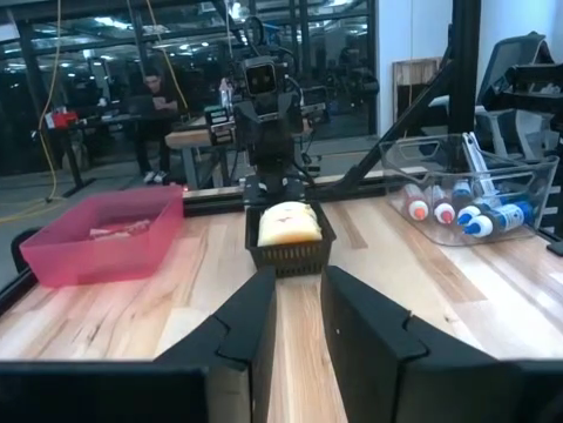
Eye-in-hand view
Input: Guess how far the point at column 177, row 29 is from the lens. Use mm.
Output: approximately 4150 millimeters
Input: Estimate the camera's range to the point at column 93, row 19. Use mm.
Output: approximately 4097 millimeters
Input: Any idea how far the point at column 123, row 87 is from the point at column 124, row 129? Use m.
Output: approximately 0.535 meters
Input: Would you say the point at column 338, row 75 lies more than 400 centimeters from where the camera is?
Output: no
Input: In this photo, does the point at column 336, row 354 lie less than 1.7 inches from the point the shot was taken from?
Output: no
